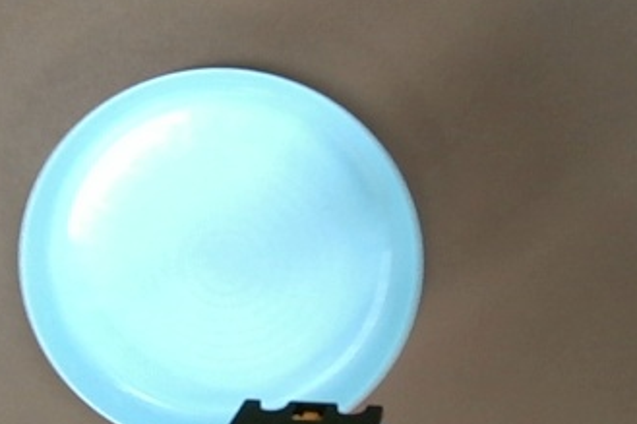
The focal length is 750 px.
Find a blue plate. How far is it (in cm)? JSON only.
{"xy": [219, 233], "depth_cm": 35.9}
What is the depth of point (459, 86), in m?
0.363
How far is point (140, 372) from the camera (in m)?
0.369
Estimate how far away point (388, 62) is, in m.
0.356
